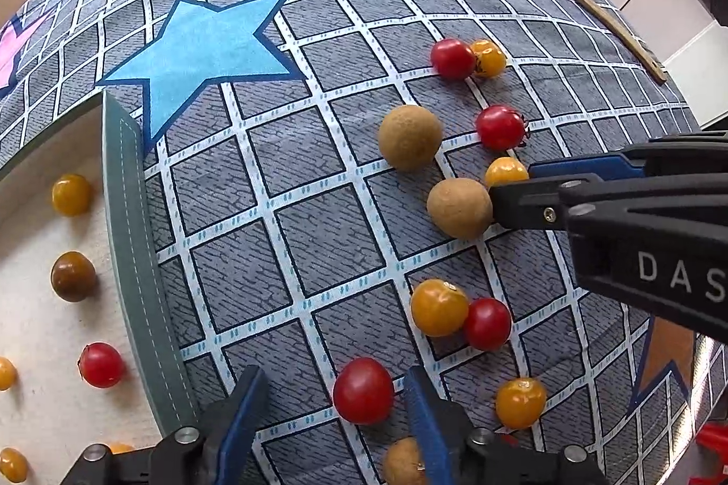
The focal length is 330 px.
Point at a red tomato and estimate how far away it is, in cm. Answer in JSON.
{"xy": [362, 394], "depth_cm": 10.5}
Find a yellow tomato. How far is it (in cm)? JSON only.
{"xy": [506, 169], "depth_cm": 11.3}
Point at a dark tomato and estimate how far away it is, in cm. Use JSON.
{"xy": [500, 126], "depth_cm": 11.3}
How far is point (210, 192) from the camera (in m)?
0.13
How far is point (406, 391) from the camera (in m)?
0.12
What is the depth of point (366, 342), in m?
0.12
